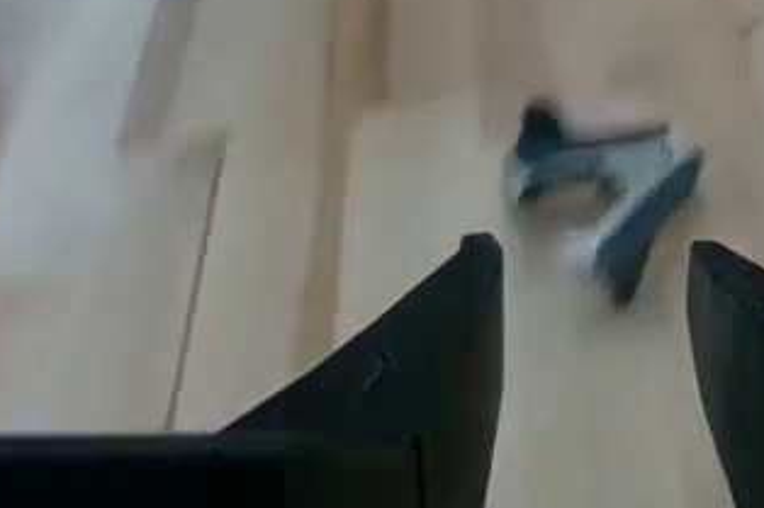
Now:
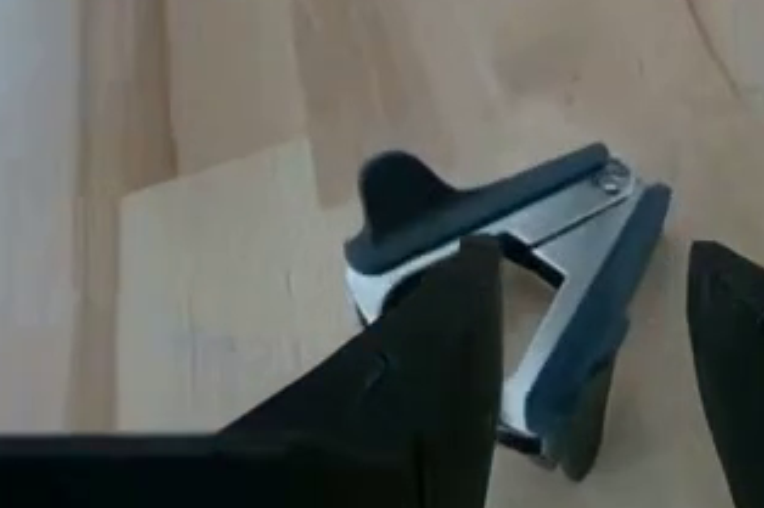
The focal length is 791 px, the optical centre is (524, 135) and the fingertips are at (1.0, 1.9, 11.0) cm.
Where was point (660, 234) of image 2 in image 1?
[692, 181]
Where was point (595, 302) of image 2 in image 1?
[646, 206]
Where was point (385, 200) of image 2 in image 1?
[530, 131]
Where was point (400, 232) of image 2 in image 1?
[531, 158]
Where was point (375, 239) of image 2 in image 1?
[519, 157]
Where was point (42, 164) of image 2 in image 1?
[303, 83]
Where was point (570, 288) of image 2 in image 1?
[633, 196]
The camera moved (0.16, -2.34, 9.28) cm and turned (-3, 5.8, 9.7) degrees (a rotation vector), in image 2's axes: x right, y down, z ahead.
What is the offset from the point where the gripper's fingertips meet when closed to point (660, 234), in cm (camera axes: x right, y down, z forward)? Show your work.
In image 1: (692, 181)
Lens distortion: small
Without the rotation = (692, 181) rotated by (3, -5.8, -9.7) degrees = (612, 118)
Shift in y = 118 - 234 = -116 px
Pixels from centre = 118 - 135 = -17 px
Depth = (focal length * move down - pixels from centre * move ahead) / shift = (791 * (-2.34) - (-17) * 9.28) / (-116) = (-1850.94 - (-157.76)) / (-116) = -1693.18 / (-116) = 14.6 cm
Right of the camera = (x - centre x) * depth / focal length = (660 - 524) * 14.6 / 791 = 2.5 cm
Down from the camera = (y - centre y) * depth / focal length = (234 - 135) * 14.6 / 791 = 1.8 cm
Offset = (right, down, depth) - fingertips = (2.5, 1.8, 14.6) - (1.0, 1.9, 11.0) = (1.5, -0.1, 3.6) cm
Between the fingers? no
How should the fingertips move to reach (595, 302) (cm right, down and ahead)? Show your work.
In image 1: (646, 206)
Lens distortion: small
Without the rotation = (646, 206) rotated by (3, -5.8, -9.7) degrees = (572, 149)
Shift in y = 149 - 302 = -153 px
Pixels from centre = 149 - 135 = 14 px
Depth = (focal length * move down - pixels from centre * move ahead) / shift = (791 * (-2.34) - 14 * 9.28) / (-153) = (-1850.94 - 129.92) / (-153) = -1980.86 / (-153) = 12.9 cm
Right of the camera = (x - centre x) * depth / focal length = (595 - 524) * 12.9 / 791 = 1.2 cm
Down from the camera = (y - centre y) * depth / focal length = (302 - 135) * 12.9 / 791 = 2.7 cm
Offset = (right, down, depth) - fingertips = (1.2, 2.7, 12.9) - (1.0, 1.9, 11.0) = (0.2, 0.8, 1.9) cm
Between the fingers? no
